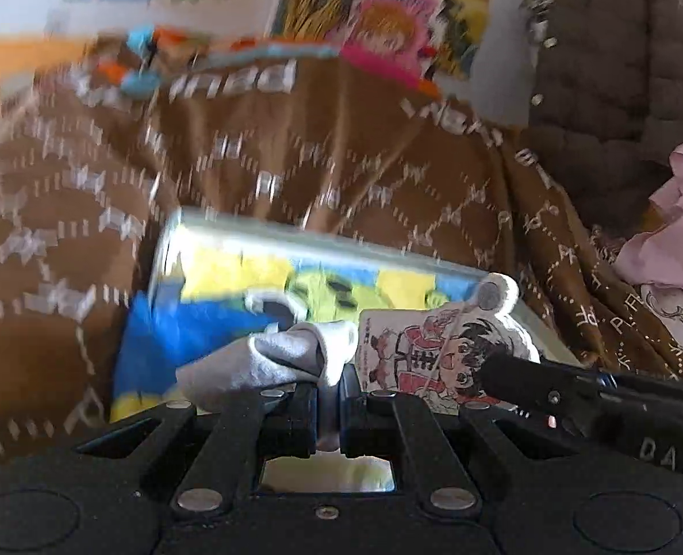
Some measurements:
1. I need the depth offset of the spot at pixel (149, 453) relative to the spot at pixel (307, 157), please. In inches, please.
About -16.2 inches.
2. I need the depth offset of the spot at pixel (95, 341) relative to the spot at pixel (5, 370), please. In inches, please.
About 2.1 inches.
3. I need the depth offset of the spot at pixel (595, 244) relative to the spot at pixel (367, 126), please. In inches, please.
About 4.0 inches.
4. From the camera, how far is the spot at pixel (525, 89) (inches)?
About 41.6 inches.
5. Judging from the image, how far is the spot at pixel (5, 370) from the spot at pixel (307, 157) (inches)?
About 15.9 inches.
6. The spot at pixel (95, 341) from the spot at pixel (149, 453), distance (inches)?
About 5.5 inches.
